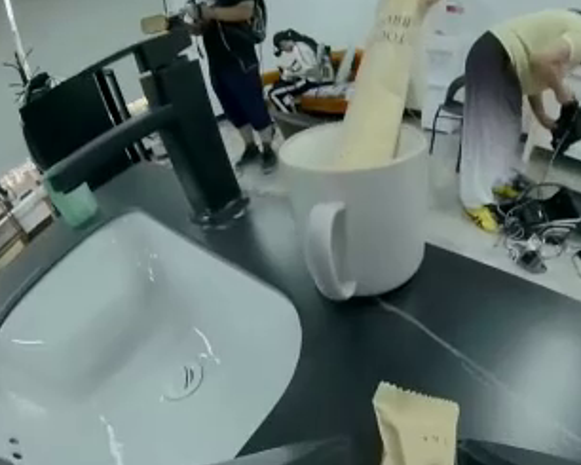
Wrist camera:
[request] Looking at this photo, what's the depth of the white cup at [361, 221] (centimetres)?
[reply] It's 14.0 centimetres away.
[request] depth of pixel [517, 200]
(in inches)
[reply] About 47.0 inches from the camera.
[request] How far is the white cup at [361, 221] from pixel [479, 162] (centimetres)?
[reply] Approximately 142.4 centimetres.
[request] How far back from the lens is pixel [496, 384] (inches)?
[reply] I'd say 4.3 inches.
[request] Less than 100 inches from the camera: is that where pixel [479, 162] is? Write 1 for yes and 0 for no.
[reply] 1
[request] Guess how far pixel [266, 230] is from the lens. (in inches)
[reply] Looks like 11.3 inches.
